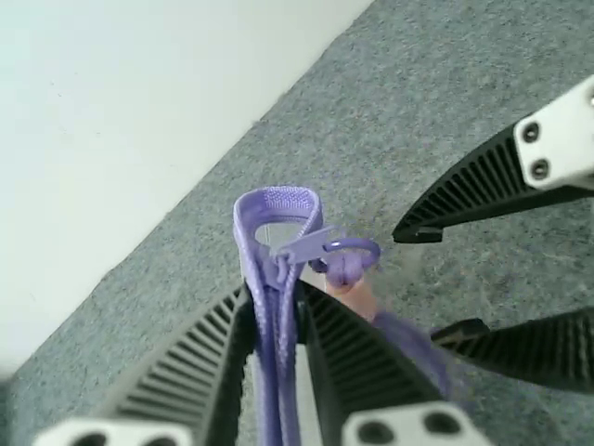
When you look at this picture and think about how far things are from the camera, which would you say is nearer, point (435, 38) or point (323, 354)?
Looking at point (435, 38) and point (323, 354), what sits nearer the lens is point (323, 354).

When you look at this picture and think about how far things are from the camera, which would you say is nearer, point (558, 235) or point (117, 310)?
Looking at point (558, 235) and point (117, 310), what sits nearer the lens is point (558, 235).

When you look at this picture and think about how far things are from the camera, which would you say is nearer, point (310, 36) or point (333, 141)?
Looking at point (310, 36) and point (333, 141), what sits nearer the lens is point (333, 141).

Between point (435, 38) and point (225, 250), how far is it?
The vector from point (225, 250) to point (435, 38) has a length of 0.326 metres.

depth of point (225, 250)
The estimated depth of point (225, 250) from the camera is 0.448 metres.

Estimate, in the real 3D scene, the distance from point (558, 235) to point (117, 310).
The straight-line distance between point (558, 235) and point (117, 310) is 0.441 metres.

